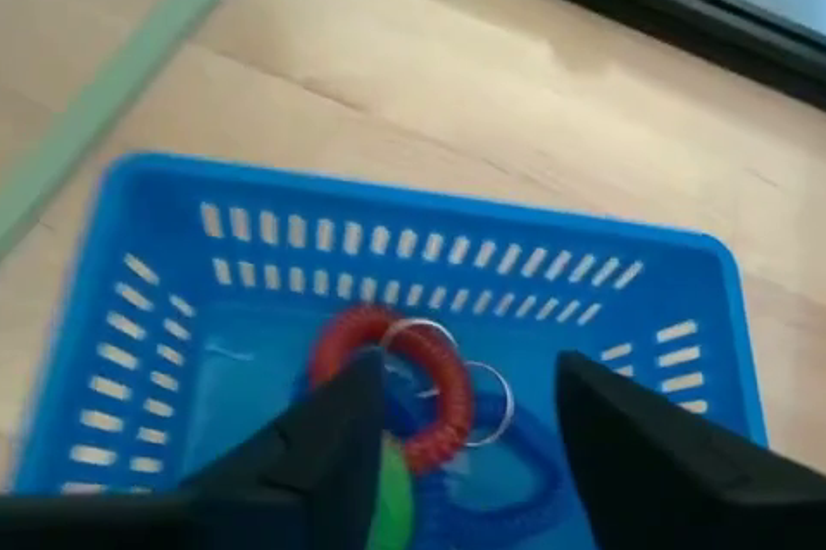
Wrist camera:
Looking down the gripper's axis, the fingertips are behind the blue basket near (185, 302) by 5 cm.
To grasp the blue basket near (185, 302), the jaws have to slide left.
